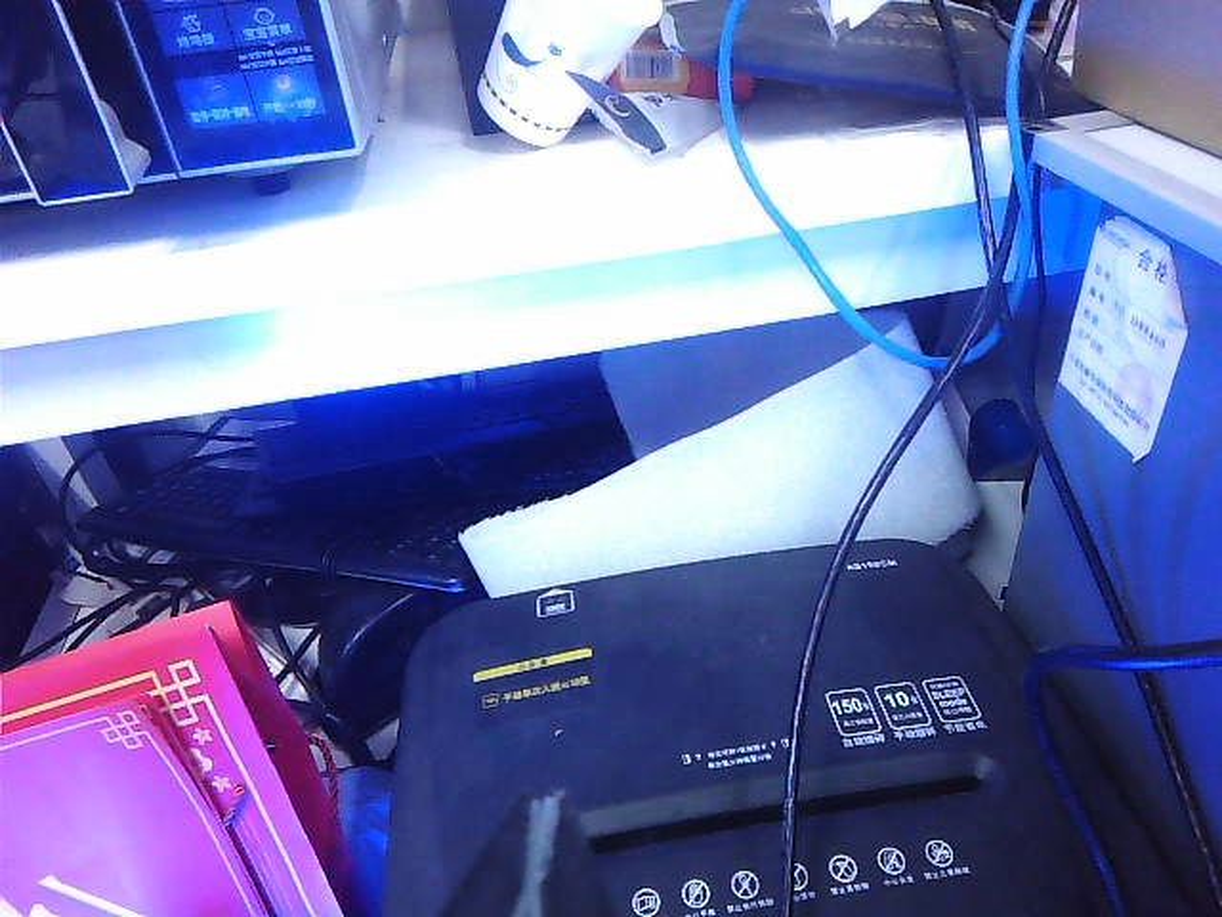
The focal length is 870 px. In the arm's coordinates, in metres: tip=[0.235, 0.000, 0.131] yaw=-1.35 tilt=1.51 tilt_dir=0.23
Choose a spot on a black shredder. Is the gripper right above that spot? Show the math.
Black shredder: pixel (726, 709)
Spot straight below the gripper: below the picture
Error right in the picture: about 0.028 m
Error up in the picture: about 0.229 m
Picture right, in the arm's axes = (cos(yaw), sin(yaw)) = (cos(-1.35), sin(-1.35)) = (0.219, -0.976)
Picture up, in the arm's axes = (-sin(yaw), cos(yaw)) = (0.976, 0.219)
Move = error right * picture right + error up * picture up = 0.028 * (0.219, -0.976) + 0.229 * (0.976, 0.219) = (0.230, 0.023) m
New position = tip + move = (0.235, 0.000) + (0.230, 0.023) = (0.465, 0.023) m
Distance to move = sqrt(0.230^2 + 0.023^2) = 0.231 m
Lined up (within 0.02 m)? 0.231 >= 0.02, so no
